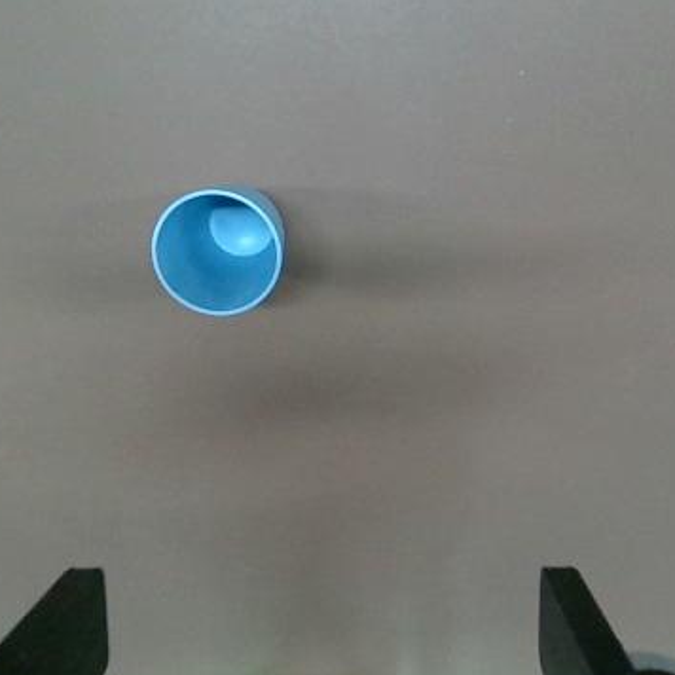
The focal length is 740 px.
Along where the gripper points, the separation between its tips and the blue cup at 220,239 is 0.389 metres.
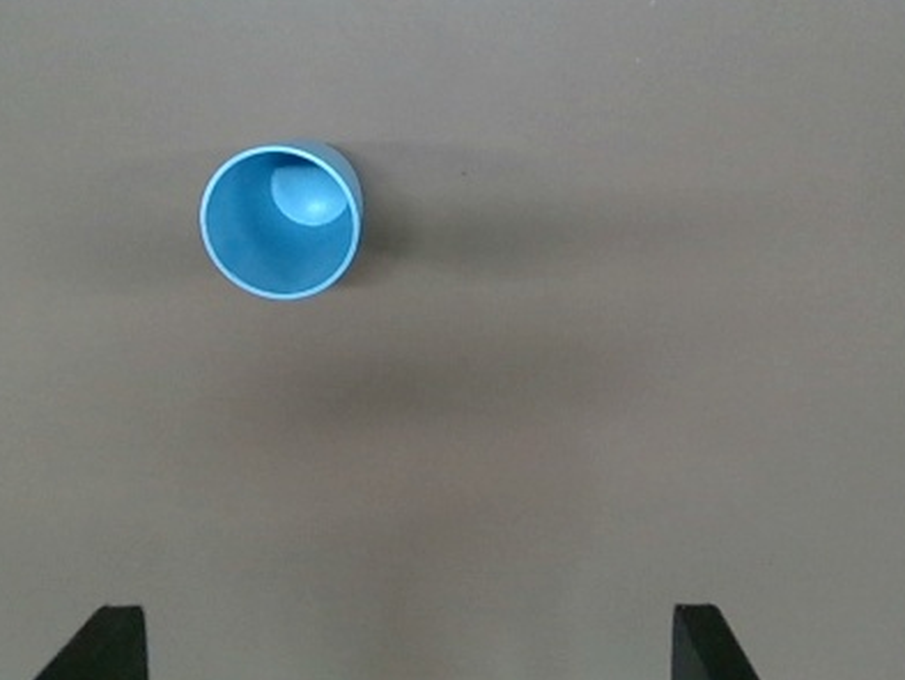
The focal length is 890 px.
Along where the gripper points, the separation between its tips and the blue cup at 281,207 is 0.385 metres.
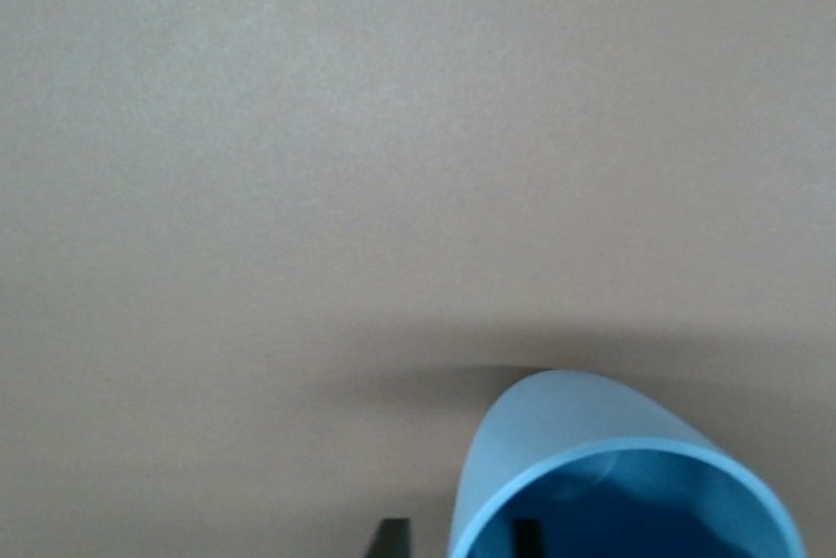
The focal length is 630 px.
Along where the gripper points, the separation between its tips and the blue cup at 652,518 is 0.035 metres.
